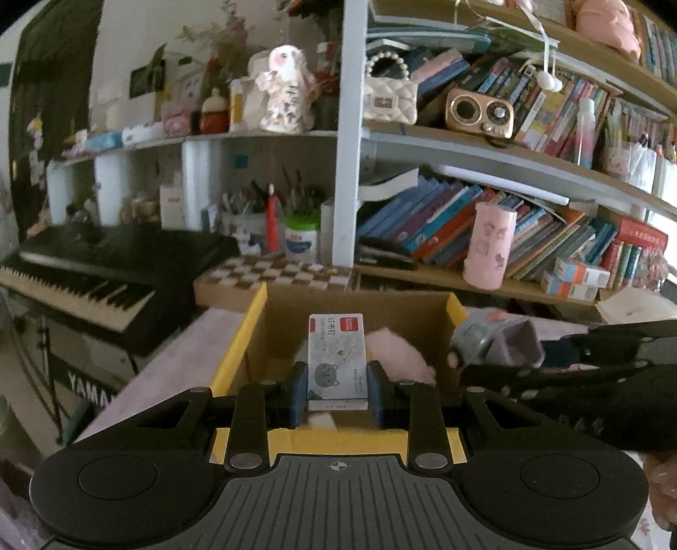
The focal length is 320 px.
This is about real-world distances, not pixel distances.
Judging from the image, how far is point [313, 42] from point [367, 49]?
25.6 centimeters
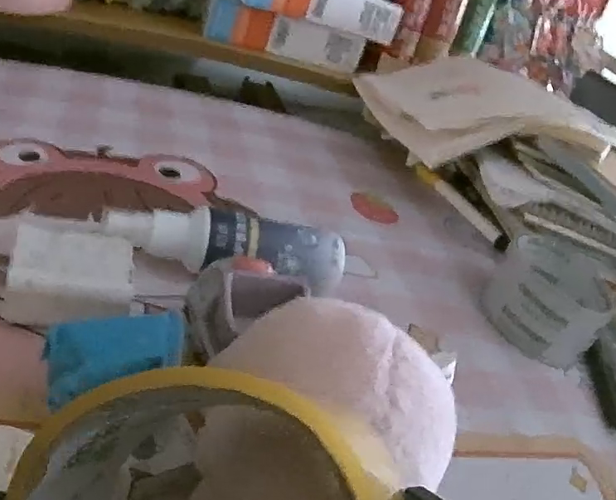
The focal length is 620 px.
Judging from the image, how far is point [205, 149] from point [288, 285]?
20.6 centimeters
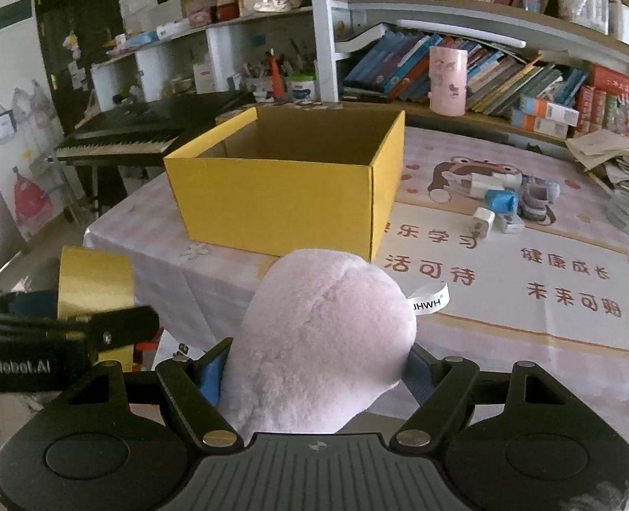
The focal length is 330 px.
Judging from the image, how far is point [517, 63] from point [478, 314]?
67.3 centimeters
